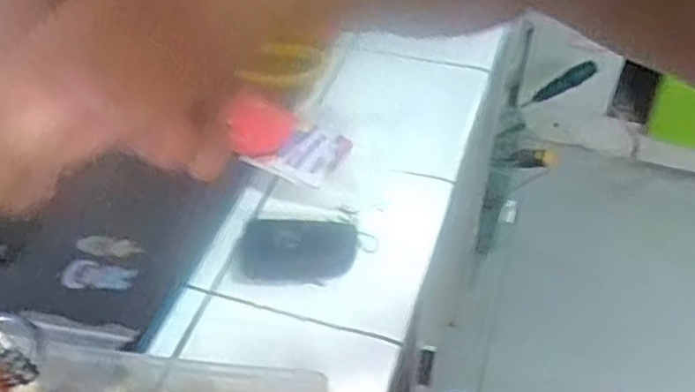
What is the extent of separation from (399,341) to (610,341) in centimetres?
114.4

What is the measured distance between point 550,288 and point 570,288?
0.040 m

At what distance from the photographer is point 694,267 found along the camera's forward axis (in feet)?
4.339

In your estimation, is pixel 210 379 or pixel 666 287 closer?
pixel 210 379

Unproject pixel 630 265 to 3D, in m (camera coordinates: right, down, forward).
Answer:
(0.535, 0.131, 1.337)

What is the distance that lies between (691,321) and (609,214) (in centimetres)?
26.6

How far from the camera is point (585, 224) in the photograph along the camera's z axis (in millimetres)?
1326

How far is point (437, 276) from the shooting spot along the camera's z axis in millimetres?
1202

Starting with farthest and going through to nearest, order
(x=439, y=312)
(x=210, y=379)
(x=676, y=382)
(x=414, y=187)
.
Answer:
(x=676, y=382)
(x=439, y=312)
(x=414, y=187)
(x=210, y=379)

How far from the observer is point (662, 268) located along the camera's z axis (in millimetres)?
1328

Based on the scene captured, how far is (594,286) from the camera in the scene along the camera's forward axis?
135.2cm

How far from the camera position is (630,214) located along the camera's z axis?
1.293 metres

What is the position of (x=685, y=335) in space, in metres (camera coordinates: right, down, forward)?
(0.643, 0.264, 1.343)

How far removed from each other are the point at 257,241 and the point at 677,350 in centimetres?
120.8

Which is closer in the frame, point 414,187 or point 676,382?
point 414,187

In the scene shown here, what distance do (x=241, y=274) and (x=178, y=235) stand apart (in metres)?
0.040

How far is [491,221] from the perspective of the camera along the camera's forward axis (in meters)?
1.236

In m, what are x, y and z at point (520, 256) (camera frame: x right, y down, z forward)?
(0.314, 0.110, 1.281)

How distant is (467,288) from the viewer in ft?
4.023

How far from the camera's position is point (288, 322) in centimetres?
36.8

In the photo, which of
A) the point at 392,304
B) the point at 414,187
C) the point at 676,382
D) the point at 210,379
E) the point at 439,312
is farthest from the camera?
the point at 676,382

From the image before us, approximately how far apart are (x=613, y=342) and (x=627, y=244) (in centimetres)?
19.8
